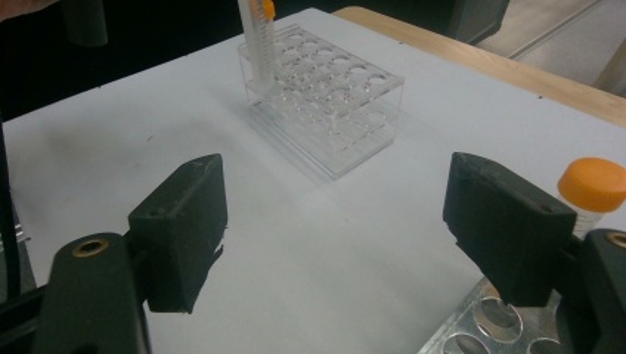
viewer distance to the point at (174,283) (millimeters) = 72
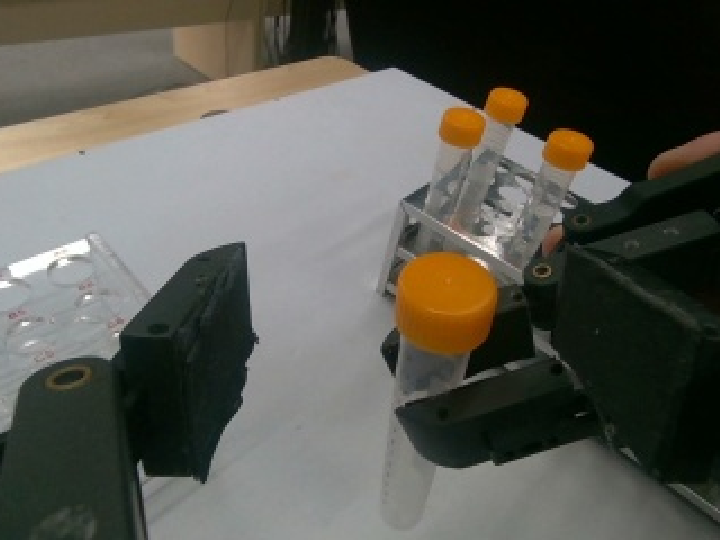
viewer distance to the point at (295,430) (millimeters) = 240
